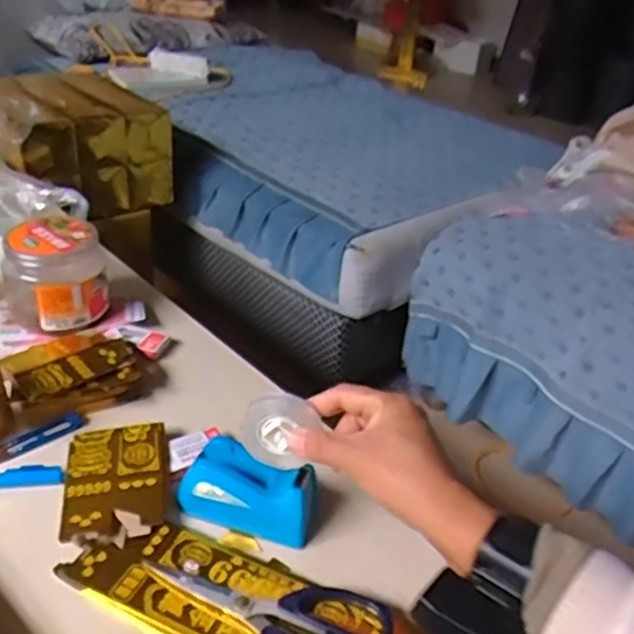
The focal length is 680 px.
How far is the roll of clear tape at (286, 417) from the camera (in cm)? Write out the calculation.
Endpoints: (242, 416), (308, 462)
Physical size ≈ 6.0 cm
Size in the image = √((308 − 242)² + (462 − 416)²) = 80 px
Depth = focal length × physical size ÷ size in the image = 680 × 6.0 ÷ 80 = 51.0 cm
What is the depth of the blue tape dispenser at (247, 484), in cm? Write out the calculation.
Endpoints: (182, 477), (316, 522)
Physical size ≈ 12.0 cm
Size in the image = √((316 − 182)² + (522 − 477)²) = 141 px
Depth = focal length × physical size ÷ size in the image = 680 × 12.0 ÷ 141 = 57.9 cm
